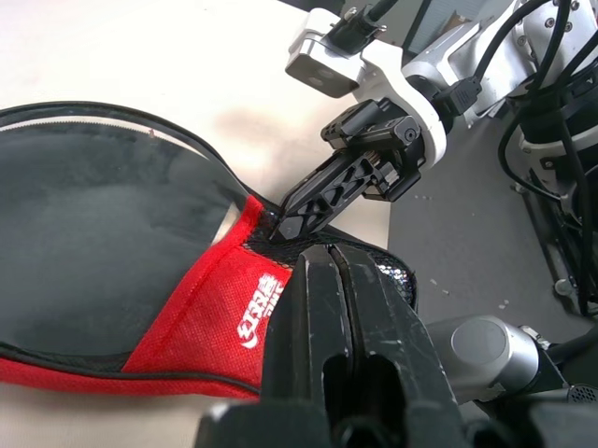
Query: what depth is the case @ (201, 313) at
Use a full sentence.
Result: The camera is separated from the case @ (201, 313) by 0.189 meters.
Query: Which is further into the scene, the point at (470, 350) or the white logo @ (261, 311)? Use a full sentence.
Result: Of the point at (470, 350) and the white logo @ (261, 311), the more remote from the camera is the point at (470, 350).
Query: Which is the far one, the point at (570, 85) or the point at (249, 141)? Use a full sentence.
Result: Of the point at (570, 85) and the point at (249, 141), the more distant from the viewpoint is the point at (249, 141).
